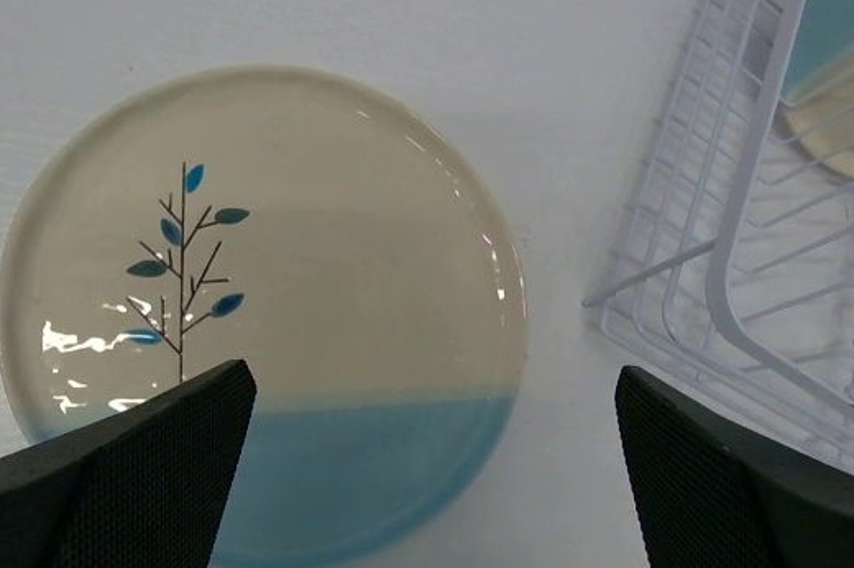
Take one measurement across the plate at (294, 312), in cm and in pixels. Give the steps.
Real size ≈ 21.2 cm
Opposite edges: (48, 167), (489, 448)
Apparent size = √((489 - 48)² + (448 - 167)²) = 523 px
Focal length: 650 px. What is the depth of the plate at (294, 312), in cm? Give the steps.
Distance from the camera = focal length × real size / apparent size = 650 × 21.2 / 523 = 26.3 cm
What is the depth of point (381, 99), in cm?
29.9
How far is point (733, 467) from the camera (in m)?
0.088
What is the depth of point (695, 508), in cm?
10.1
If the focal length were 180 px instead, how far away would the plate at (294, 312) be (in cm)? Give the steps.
Distance from the camera = focal length × real size / apparent size = 180 × 21.2 / 523 = 7.3 cm
